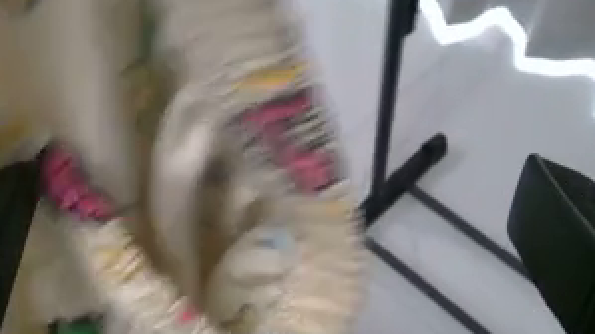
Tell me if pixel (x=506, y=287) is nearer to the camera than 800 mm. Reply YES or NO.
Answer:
NO
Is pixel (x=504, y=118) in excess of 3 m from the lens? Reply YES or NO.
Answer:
NO
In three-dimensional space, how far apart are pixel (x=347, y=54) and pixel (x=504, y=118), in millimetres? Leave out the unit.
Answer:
352
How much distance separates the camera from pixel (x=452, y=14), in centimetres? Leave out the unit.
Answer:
146.4
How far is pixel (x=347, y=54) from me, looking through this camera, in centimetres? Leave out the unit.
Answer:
143.5
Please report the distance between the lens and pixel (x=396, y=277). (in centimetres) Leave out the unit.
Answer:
115.2
